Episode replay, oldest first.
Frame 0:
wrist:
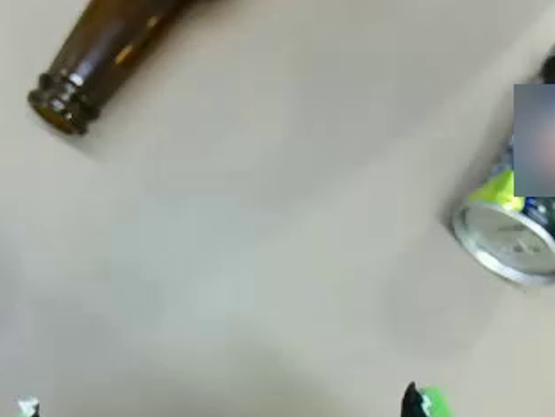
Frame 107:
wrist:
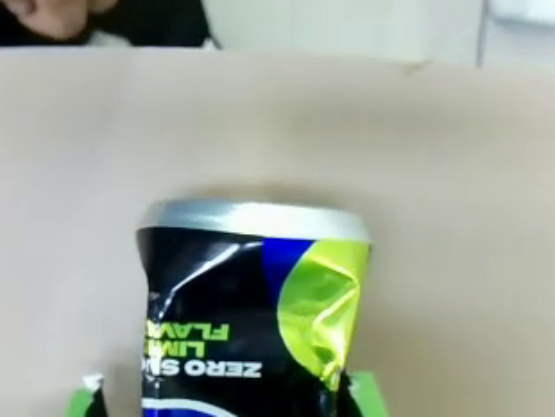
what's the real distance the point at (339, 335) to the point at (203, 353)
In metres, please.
0.026m
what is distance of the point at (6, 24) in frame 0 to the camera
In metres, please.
0.198m
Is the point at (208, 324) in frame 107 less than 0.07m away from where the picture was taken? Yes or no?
no
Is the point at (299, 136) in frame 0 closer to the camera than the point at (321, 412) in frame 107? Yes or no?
no
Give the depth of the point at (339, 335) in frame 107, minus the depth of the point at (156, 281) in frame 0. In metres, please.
-0.062m
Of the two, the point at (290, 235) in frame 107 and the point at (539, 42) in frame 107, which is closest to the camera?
the point at (290, 235) in frame 107
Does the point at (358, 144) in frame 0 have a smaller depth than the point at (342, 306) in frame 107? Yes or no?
no
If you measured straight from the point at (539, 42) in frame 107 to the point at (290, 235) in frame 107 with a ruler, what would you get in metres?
1.023m
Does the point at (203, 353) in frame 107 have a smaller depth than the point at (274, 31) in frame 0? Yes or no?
yes
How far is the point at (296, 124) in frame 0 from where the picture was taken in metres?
0.205m
